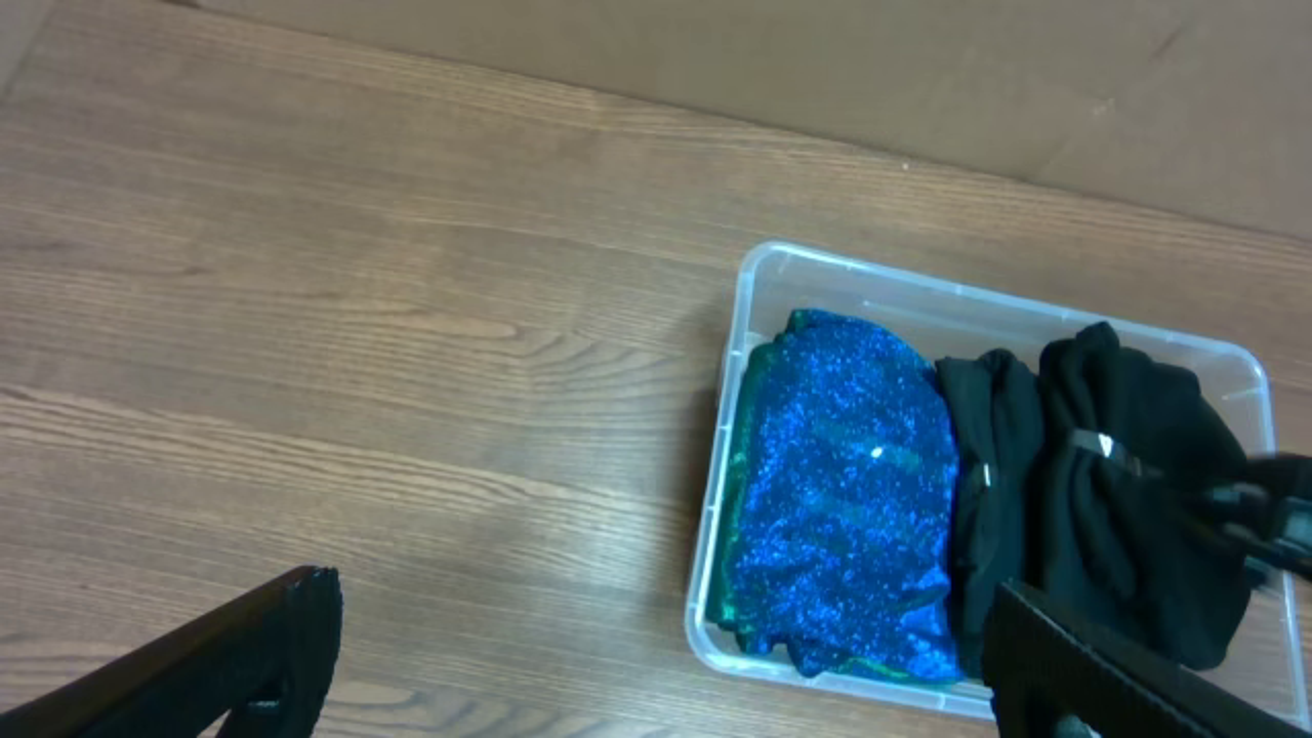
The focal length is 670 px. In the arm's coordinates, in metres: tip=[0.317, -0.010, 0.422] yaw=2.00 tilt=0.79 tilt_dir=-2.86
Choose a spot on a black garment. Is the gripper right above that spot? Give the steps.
Black garment: at (991, 390)
Going straight down, the gripper lands at: (573, 595)
Gap right in the picture ≈ 0.278 m
Gap up in the picture ≈ 0.138 m
Picture right, in the arm's axes = (cos(yaw), sin(yaw)) = (cos(2.00), sin(2.00)) = (-0.416, 0.909)
Picture up, in the arm's axes = (-sin(yaw), cos(yaw)) = (-0.909, -0.416)
Move = gap right × picture right + gap up × picture up = 0.278 × (-0.416, 0.909) + 0.138 × (-0.909, -0.416) = (-0.241, 0.195) m
New position = tip + move = (0.317, -0.010) + (-0.241, 0.195) = (0.076, 0.185) m
Distance to move = √((-0.241)² + 0.195²) = 0.310 m
Lined up (within 0.02 m)? 0.310 ≥ 0.02, so no
